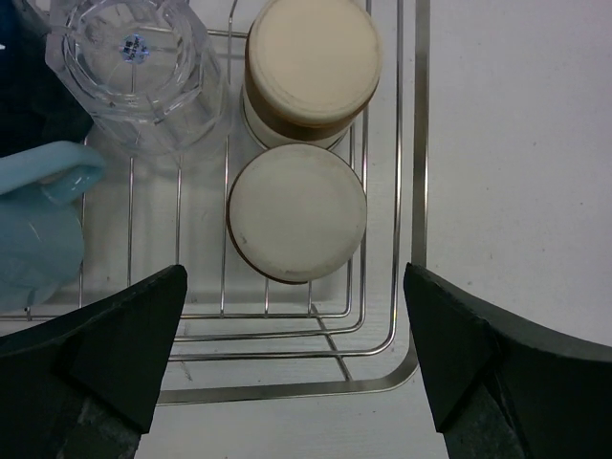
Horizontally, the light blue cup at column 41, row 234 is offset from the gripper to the left.
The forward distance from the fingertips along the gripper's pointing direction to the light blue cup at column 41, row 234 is 5 centimetres.
